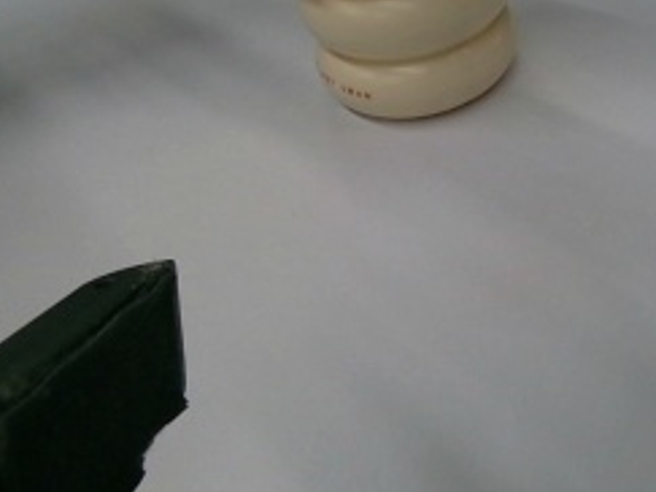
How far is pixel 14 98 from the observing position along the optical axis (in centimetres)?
40.8

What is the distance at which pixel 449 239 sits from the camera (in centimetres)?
23.2

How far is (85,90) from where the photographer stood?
0.39 meters

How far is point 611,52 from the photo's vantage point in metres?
0.28

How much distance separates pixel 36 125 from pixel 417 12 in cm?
25.3

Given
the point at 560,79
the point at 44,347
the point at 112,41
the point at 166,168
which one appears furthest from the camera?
the point at 112,41

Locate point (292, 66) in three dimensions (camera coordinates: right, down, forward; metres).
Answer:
(-0.019, -0.105, 0.348)

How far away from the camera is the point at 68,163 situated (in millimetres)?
340

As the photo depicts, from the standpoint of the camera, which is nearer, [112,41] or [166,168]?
[166,168]

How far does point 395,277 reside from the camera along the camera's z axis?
228 mm

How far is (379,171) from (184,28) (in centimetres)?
22.1

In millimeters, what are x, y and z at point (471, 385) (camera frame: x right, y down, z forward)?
(47, 46, 189)

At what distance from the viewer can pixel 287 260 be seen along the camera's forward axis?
0.25m

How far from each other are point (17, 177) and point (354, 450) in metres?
0.26

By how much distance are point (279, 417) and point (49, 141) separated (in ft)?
0.80

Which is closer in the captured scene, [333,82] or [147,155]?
[333,82]

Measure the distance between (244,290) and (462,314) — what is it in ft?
0.29

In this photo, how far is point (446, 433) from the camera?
182 millimetres

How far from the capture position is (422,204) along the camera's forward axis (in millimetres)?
248

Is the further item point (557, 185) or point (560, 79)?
point (560, 79)

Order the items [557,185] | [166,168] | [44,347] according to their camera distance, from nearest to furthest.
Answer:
1. [44,347]
2. [557,185]
3. [166,168]

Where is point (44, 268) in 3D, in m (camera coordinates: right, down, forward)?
(-0.127, 0.010, 0.288)
